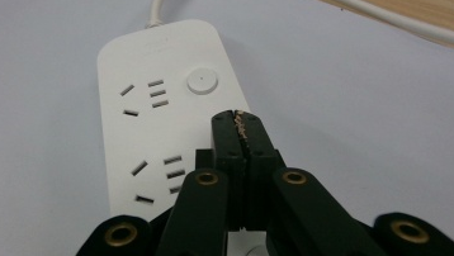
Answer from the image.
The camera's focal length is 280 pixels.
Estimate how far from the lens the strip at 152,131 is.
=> Approximately 4.7 inches.
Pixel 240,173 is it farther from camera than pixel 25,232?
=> no
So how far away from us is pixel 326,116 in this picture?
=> Roughly 6.2 inches from the viewpoint.
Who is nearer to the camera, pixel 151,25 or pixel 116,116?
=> Pixel 116,116.
